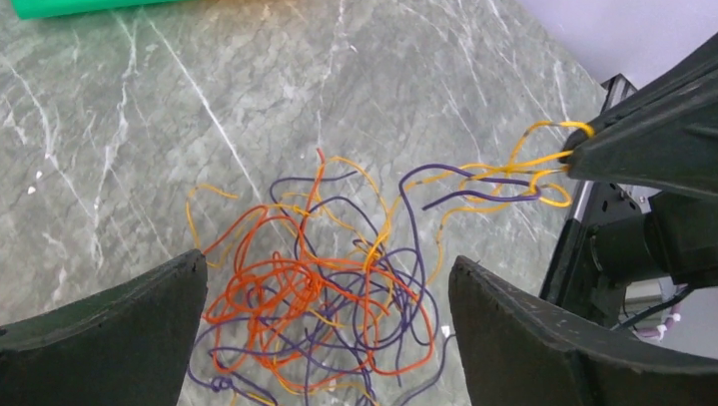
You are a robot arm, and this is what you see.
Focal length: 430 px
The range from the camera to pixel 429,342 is 33.9 cm.
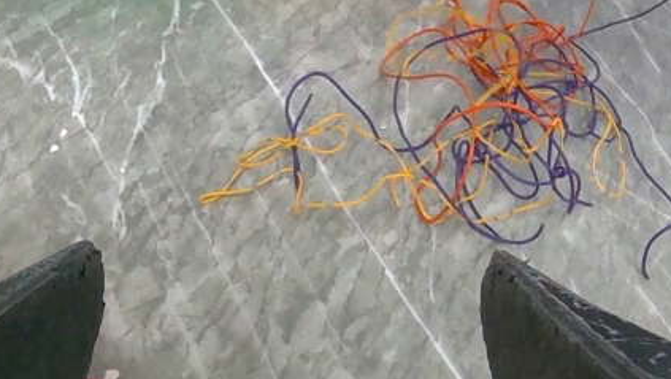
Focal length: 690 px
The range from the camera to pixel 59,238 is 31.5 cm.
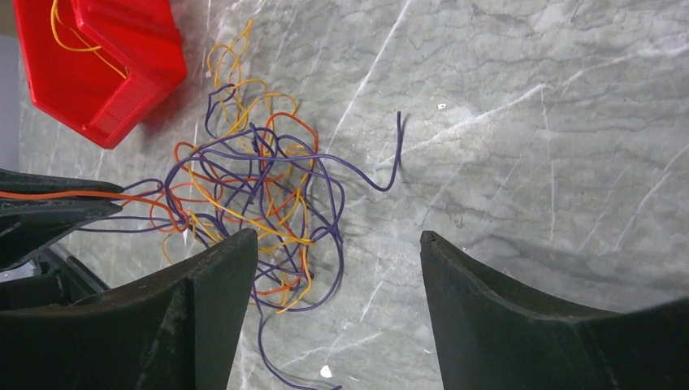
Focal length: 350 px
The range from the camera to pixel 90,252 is 43.9 cm.
